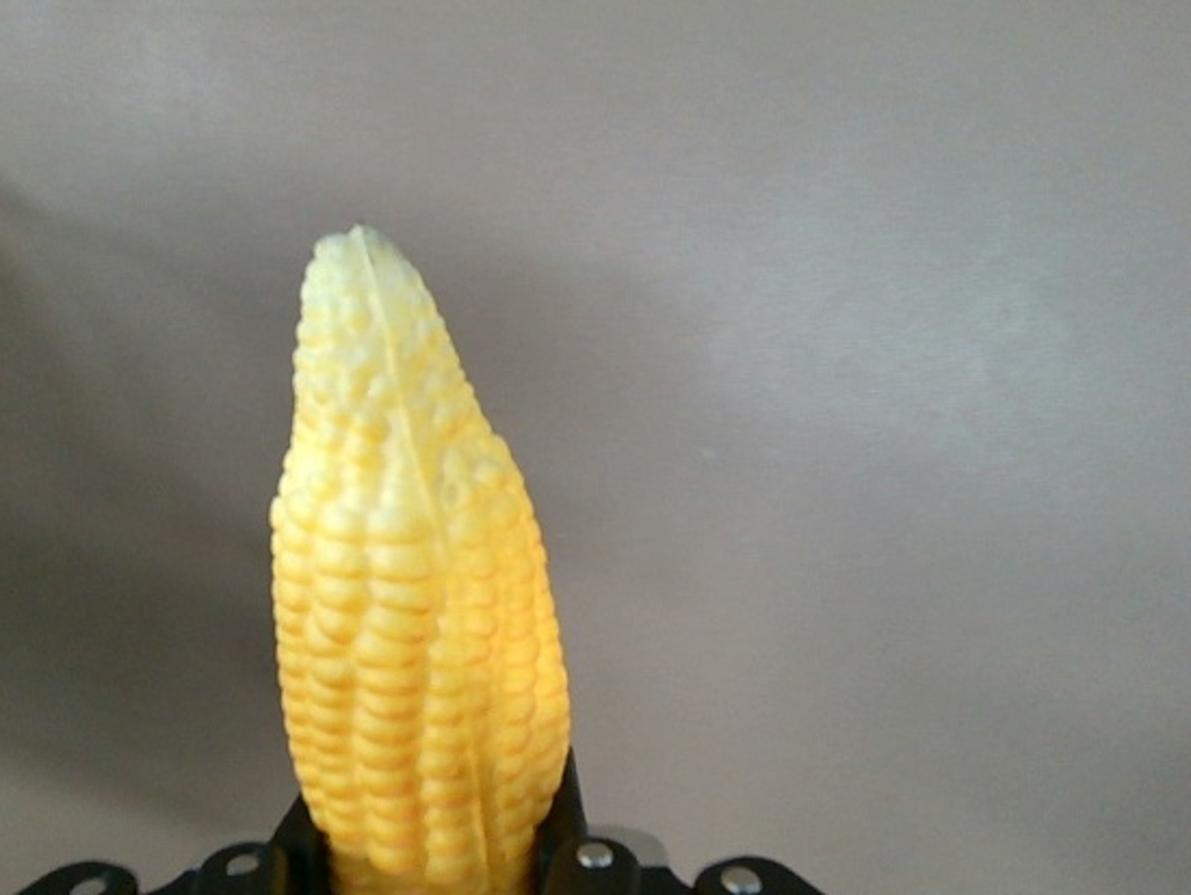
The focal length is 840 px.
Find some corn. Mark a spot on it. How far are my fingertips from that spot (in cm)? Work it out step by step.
Where the fingertips would meet: pixel (448, 785), depth ~ 16.4 cm
Corn: pixel (419, 640), depth ~ 11.3 cm
Forward = object depth - fingertip depth = 11.3 - 16.4 = -5.1 cm
Right of the fingertips ~ -0.1 cm
Down from the fingertips ~ -3.8 cm
Straight-line distance = sqrt(forward**2 + right**2 + down**2) = sqrt((-5.1)**2 + (-0.1)**2 + (-3.8)**2) = 6.4 cm
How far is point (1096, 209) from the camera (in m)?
0.274
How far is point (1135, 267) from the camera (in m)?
0.276
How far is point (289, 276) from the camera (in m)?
0.316
